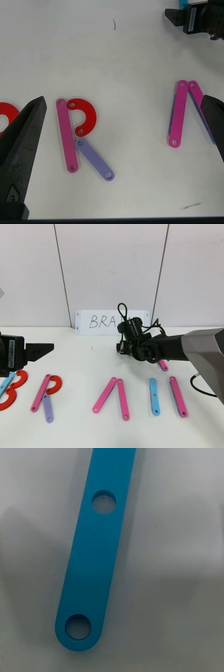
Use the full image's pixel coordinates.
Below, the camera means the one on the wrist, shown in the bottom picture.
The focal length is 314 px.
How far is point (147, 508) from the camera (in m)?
0.140
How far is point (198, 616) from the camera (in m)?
0.130
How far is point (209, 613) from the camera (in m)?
0.130
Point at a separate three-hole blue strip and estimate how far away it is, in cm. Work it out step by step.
Location: (86, 572)
Endpoints: (79, 509), (123, 518)
Size in the image = sqrt((123 - 79)^2 + (518 - 509)^2) = 45 px
True size ≈ 1.8 cm
Depth = focal length * true size / size in the image = 314 * 1.8 / 45 = 12.6 cm
